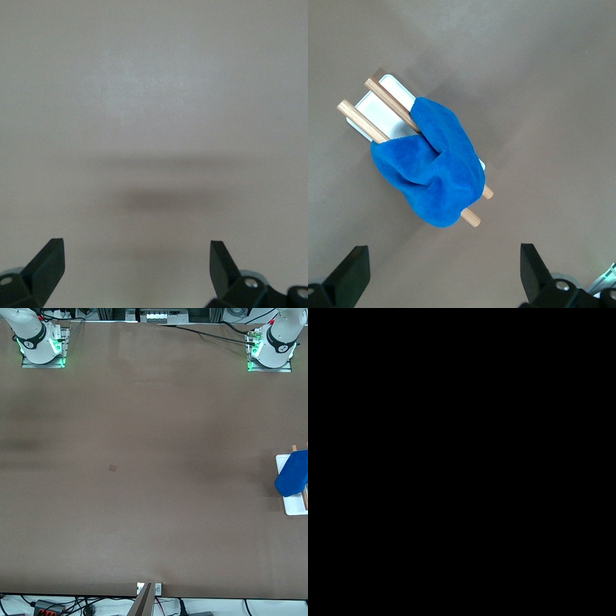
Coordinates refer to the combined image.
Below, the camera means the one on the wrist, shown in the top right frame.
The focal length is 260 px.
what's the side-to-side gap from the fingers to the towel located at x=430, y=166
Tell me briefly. My estimate is 2.5 cm to the left.
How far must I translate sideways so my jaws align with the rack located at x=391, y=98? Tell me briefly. Probably 8.1 cm to the left.
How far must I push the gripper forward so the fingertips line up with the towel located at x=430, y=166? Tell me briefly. 12.6 cm ahead.
